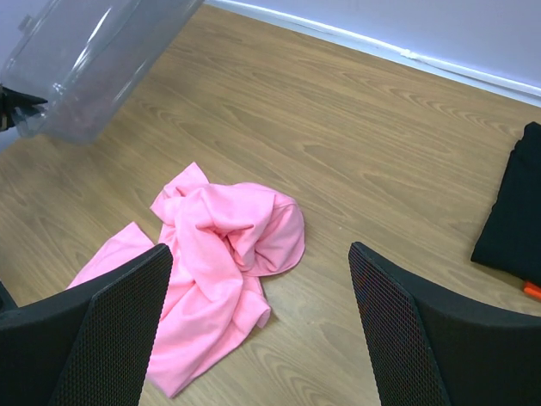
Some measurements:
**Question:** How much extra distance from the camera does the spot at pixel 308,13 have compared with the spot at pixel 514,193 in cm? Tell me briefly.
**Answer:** Something like 29.1 centimeters.

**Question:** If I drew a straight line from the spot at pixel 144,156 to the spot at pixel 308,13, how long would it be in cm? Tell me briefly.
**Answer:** Roughly 44.6 centimeters in a straight line.

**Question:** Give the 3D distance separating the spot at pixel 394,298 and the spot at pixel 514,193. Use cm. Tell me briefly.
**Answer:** About 41.4 centimeters, straight-line.

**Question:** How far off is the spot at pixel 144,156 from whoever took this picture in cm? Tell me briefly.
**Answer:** Approximately 60.7 centimeters.

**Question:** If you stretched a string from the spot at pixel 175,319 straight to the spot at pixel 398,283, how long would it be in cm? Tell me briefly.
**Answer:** ~37.6 centimeters

